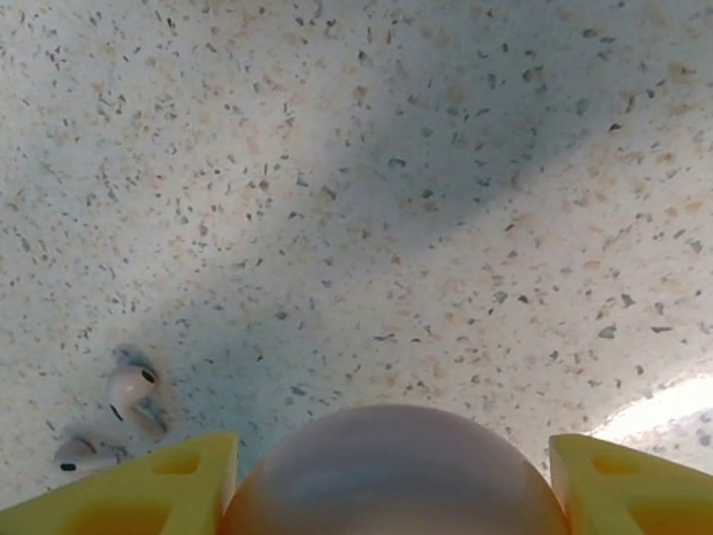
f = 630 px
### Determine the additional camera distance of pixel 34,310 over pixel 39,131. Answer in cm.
4.0 centimetres.

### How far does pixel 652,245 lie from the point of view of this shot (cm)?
13.6 centimetres.

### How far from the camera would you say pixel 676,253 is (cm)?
13.4 centimetres.

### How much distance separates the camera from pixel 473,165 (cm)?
14.8 centimetres.

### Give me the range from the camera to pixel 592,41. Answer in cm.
12.5 centimetres.

